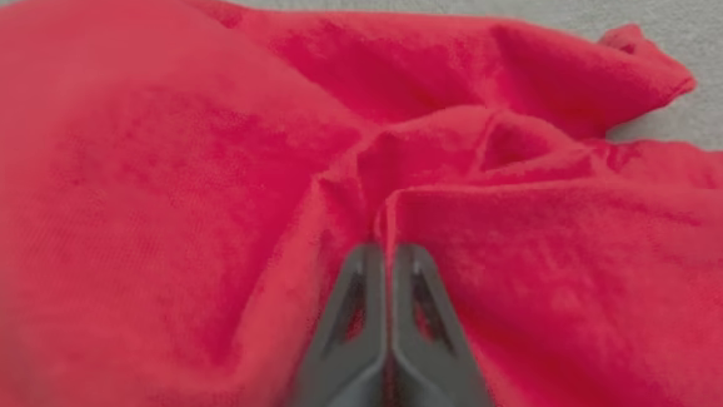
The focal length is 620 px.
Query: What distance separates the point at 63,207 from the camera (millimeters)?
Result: Roughly 95 millimeters.
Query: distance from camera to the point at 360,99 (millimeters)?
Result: Roughly 149 millimeters.
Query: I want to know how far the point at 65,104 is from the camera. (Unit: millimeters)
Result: Roughly 106 millimeters.
